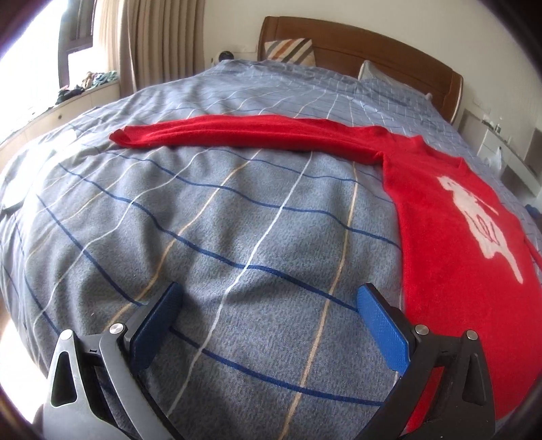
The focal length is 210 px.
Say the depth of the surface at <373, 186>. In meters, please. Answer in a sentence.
Looking through the camera, the surface at <373, 186> is about 0.182 metres away.
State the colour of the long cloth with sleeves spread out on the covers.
It is mostly red, with a white print.
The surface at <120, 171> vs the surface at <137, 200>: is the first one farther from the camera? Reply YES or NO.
YES.
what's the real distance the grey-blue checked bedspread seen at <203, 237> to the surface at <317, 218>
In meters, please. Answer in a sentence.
Measured point to point, the grey-blue checked bedspread seen at <203, 237> and the surface at <317, 218> are 0.075 metres apart.
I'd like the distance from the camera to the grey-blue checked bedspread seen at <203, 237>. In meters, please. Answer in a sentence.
The grey-blue checked bedspread seen at <203, 237> lies at roughly 0.120 metres from the camera.
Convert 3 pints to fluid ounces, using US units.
Three US pints is 48 US fluid ounces.
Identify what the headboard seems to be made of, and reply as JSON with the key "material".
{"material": "wood"}
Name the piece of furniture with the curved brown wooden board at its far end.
a bed
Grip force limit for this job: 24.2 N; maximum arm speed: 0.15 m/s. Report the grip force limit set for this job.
24.2 N
